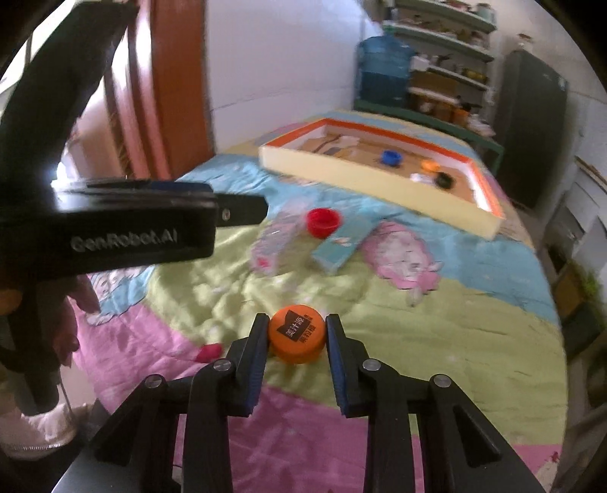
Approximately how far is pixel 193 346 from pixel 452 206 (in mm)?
261

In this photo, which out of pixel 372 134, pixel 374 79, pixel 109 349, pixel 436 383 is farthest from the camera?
pixel 374 79

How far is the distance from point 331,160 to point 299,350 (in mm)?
205

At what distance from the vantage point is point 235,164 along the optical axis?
0.302 m

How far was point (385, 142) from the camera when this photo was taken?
38.5 centimetres

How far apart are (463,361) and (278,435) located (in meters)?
0.121

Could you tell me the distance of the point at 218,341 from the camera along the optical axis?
12.8cm

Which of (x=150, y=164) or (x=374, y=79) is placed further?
(x=374, y=79)

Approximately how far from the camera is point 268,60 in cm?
33.8

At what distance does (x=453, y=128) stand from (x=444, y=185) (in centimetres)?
92.1

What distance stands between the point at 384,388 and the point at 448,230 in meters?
0.206

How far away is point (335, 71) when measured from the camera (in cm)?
63.8

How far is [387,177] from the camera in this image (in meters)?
0.220

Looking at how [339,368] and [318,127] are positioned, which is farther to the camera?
[318,127]

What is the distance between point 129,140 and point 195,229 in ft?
1.215

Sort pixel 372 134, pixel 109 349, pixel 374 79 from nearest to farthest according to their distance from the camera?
pixel 109 349 < pixel 372 134 < pixel 374 79

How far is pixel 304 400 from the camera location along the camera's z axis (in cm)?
10.6

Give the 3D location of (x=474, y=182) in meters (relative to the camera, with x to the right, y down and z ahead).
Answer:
(0.282, -0.125, 0.285)

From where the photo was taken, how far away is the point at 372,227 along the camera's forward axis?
19.4 cm

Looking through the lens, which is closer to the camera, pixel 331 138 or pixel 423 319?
pixel 423 319

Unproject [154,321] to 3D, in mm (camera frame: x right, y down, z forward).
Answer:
(-99, 42, 134)

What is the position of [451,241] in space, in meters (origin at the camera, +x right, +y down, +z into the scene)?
(0.149, -0.018, 0.196)

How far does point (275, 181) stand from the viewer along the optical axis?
259 mm
